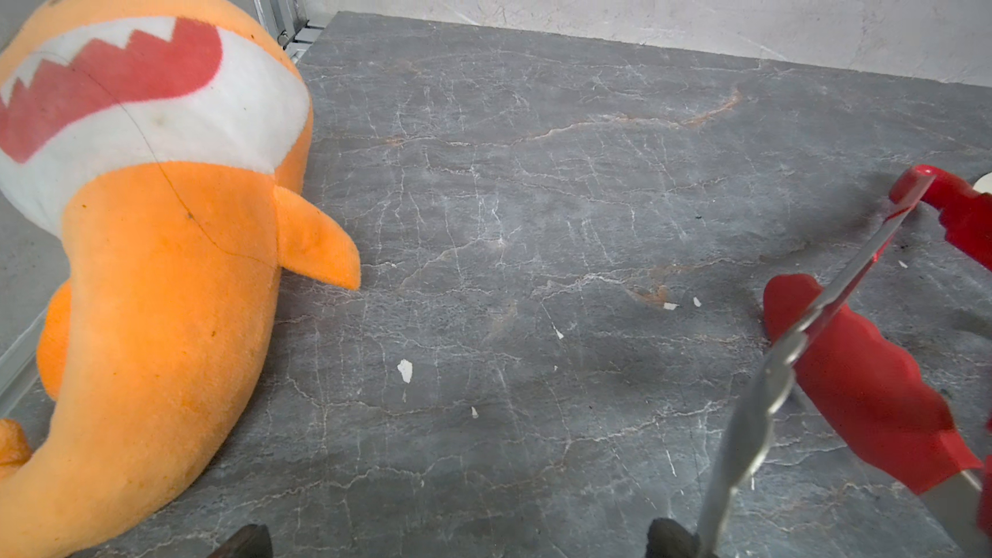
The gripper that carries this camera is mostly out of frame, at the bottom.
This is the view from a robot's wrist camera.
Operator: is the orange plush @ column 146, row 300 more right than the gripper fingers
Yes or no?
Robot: no
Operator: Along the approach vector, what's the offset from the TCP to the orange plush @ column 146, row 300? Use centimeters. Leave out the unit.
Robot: 4.7
